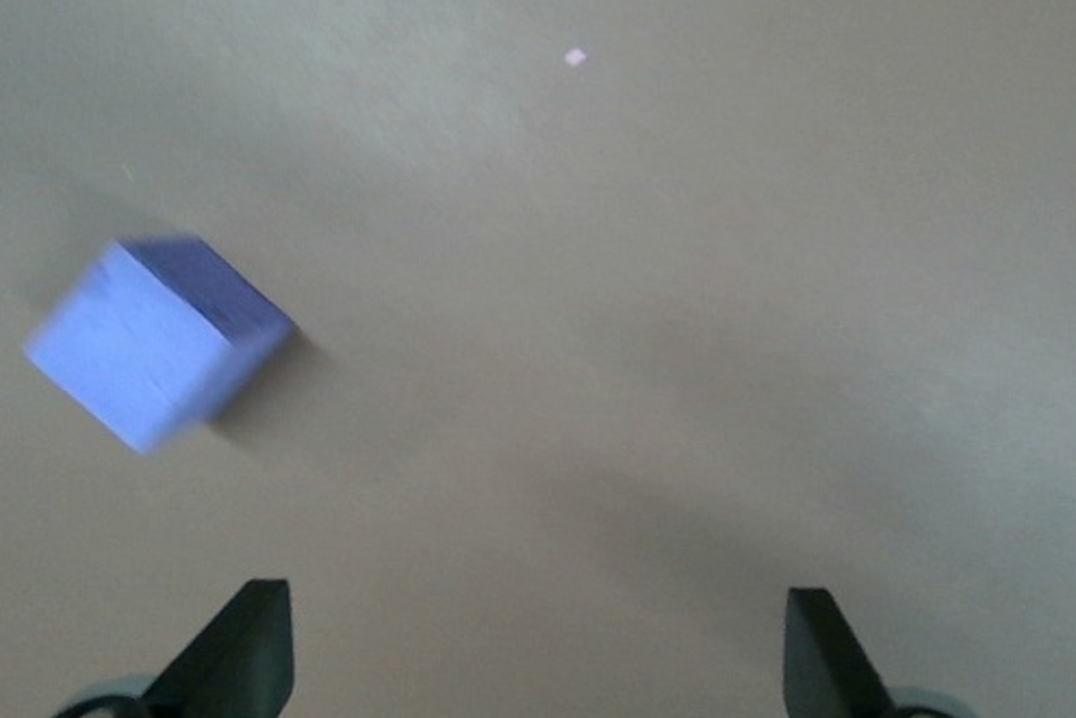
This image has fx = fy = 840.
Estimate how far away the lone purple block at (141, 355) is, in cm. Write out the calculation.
Physical span ≈ 8.2 cm
Endpoints: (90, 413), (225, 263)
Apparent span = √((225 − 90)² + (413 − 263)²) = 202 px
Depth = focal length × physical span ÷ apparent span = 840 × 8.2 ÷ 202 = 34.1 cm
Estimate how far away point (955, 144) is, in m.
0.366
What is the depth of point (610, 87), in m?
0.367
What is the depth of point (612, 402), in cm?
38.3
